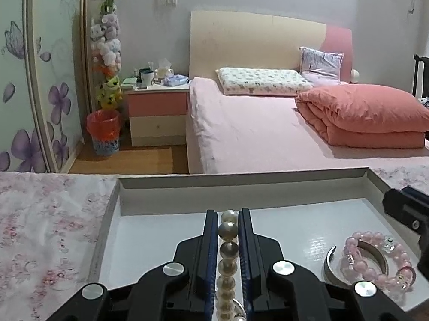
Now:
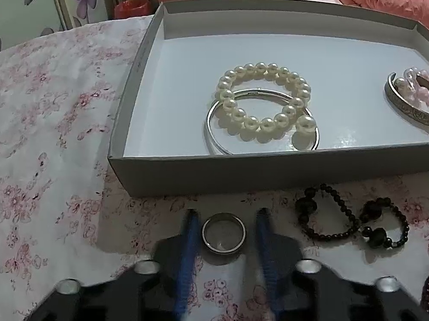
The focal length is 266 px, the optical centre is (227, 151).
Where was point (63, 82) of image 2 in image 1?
[31, 247]
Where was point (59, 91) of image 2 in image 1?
[29, 257]
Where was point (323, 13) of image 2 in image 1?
[271, 183]
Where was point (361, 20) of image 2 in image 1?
[310, 182]
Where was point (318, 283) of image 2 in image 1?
on the gripper
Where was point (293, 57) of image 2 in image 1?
hidden
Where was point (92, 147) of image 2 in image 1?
out of view
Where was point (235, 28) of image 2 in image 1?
[186, 206]
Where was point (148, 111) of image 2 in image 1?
hidden
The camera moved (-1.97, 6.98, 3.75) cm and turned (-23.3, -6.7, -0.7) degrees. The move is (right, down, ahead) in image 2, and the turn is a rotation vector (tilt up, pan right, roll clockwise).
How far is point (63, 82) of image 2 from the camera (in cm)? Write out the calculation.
Match in image 1: (31, 247)
Lens distortion: too large to triangulate
Depth ~ 21.3 cm
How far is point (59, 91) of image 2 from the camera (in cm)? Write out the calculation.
Match in image 1: (29, 257)
Lens distortion: too large to triangulate
Depth ~ 20.4 cm
